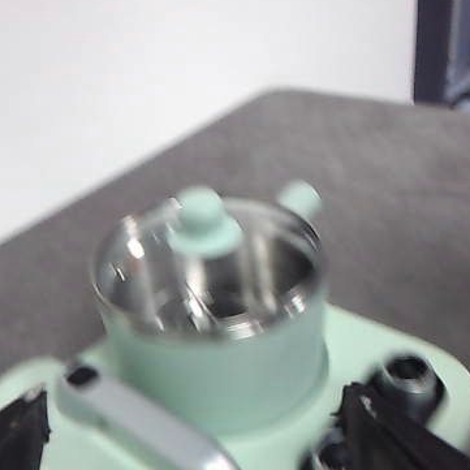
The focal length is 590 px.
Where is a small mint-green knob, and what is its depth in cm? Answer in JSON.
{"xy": [207, 232], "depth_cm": 37.6}
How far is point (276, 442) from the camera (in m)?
0.374
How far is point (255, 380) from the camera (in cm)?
35.4
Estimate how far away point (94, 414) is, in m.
0.338
